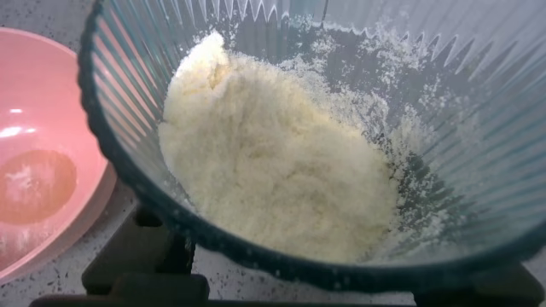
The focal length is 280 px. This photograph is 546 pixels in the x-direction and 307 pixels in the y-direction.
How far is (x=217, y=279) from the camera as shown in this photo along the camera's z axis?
7.36 inches

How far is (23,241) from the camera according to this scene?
17.4cm

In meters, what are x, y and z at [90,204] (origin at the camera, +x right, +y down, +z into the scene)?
(-0.088, 0.023, 0.134)

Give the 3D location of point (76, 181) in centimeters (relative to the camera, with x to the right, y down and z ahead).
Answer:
(-13.8, 1.7, 19.5)

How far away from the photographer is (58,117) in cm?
18.7

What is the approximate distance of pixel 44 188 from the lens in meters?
0.19

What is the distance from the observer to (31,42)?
0.15 metres

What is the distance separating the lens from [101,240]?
186 millimetres

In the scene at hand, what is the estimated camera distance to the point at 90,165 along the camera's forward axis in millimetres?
197

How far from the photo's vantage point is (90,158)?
0.646ft

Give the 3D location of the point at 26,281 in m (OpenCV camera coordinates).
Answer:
(-0.151, 0.077, 0.170)

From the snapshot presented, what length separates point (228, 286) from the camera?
0.610 ft
